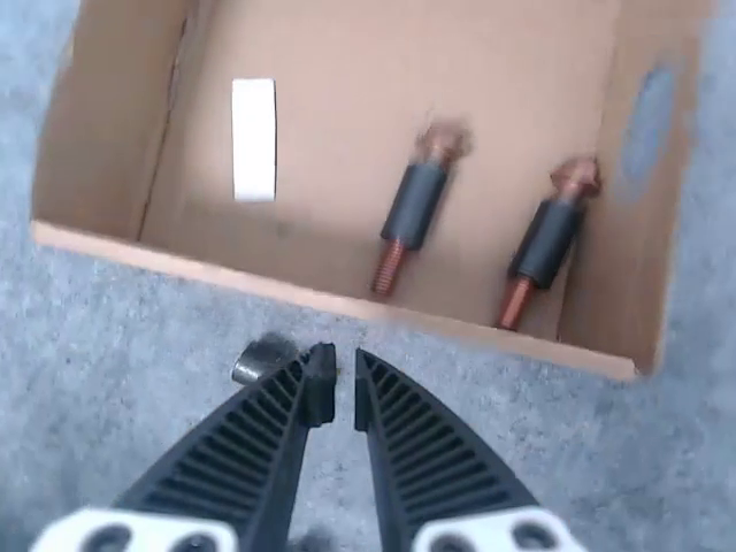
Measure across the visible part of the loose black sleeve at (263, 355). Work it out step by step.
Physical span ≈ 2.7 cm
Edges: (231, 374), (289, 340)
Span in the image = √((289 − 231)² + (374 − 340)²) = 67 px
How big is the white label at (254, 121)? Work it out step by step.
Physical span ≈ 5.3 cm
Edges: (254, 78), (254, 201)
Span in the image = 201 − 78 = 123 px
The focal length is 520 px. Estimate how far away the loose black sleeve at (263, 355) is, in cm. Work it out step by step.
Distance from the camera = focal length × physical span ÷ span in the image = 520 × 2.7 ÷ 67 = 21.0 cm
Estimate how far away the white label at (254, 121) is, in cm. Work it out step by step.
Distance from the camera = focal length × physical span ÷ span in the image = 520 × 5.3 ÷ 123 = 22.4 cm
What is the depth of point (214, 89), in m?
0.224
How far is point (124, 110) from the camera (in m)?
0.191
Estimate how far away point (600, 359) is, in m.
0.149
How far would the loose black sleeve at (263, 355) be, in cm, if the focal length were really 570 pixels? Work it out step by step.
Distance from the camera = focal length × physical span ÷ span in the image = 570 × 2.7 ÷ 67 = 23.0 cm
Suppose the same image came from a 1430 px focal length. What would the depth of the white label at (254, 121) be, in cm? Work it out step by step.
Distance from the camera = focal length × physical span ÷ span in the image = 1430 × 5.3 ÷ 123 = 61.6 cm
